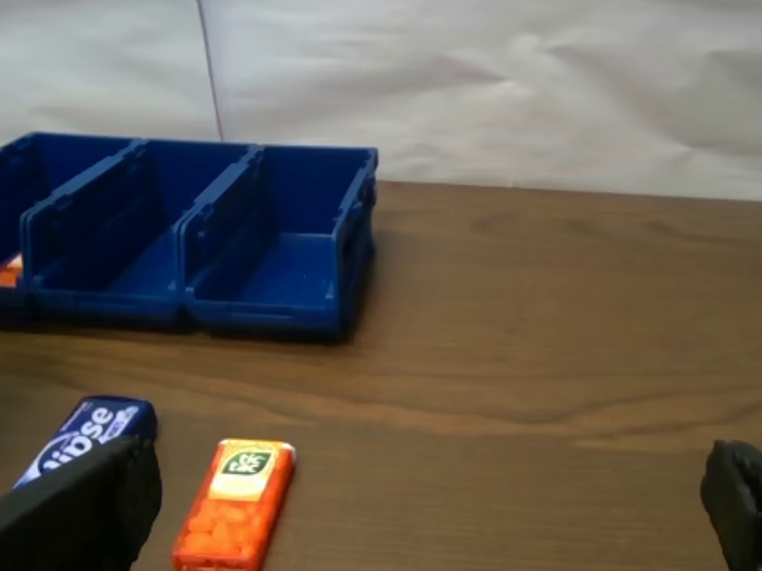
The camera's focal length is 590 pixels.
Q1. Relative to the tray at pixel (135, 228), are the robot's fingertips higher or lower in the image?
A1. lower

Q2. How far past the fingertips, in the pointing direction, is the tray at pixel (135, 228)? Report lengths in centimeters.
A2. 34.7

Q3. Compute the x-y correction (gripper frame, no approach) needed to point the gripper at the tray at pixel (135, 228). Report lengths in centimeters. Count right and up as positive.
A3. [-24.7, -12.5]

